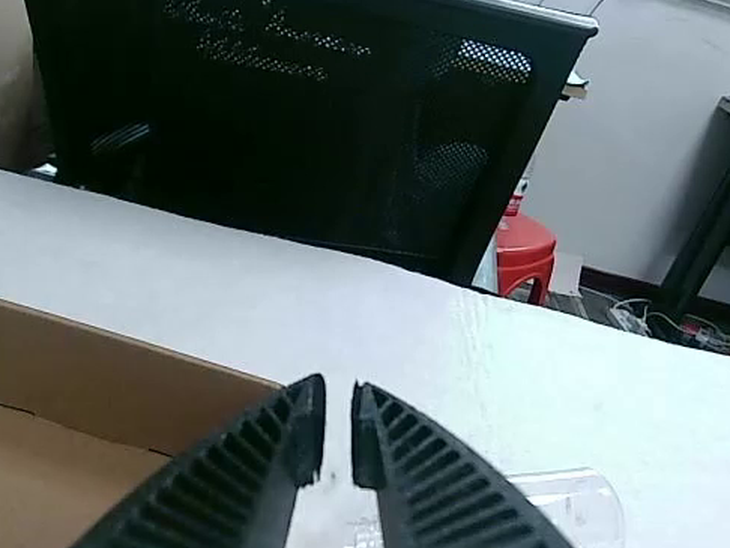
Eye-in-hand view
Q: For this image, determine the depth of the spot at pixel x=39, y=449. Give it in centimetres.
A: 28.2 cm.
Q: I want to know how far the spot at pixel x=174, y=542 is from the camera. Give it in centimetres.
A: 8.7 cm.
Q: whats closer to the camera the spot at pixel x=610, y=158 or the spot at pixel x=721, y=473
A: The spot at pixel x=721, y=473.
